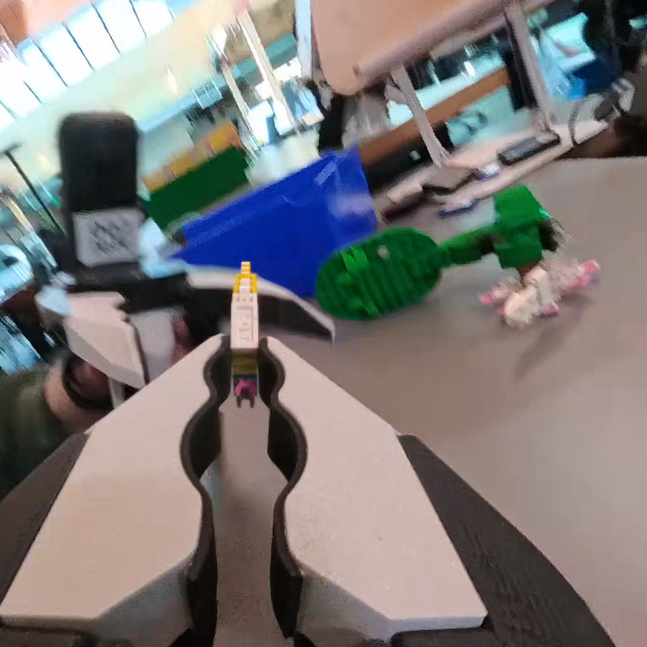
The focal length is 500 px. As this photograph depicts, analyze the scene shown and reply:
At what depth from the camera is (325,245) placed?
49.4 cm

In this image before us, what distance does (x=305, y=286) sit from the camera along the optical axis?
1.717ft

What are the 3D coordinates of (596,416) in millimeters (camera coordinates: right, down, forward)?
(111, 43, 228)

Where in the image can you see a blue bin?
[282, 229]

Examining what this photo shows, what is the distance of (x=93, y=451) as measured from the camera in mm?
84

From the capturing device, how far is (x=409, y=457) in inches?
3.60

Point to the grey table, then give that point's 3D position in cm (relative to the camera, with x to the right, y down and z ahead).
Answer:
[615, 465], at (10.6, 5.6, 20.2)

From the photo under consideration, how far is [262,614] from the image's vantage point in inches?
7.59

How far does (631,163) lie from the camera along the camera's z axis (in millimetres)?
472

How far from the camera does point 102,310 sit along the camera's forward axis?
0.200 metres

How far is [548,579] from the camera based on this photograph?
0.071 meters
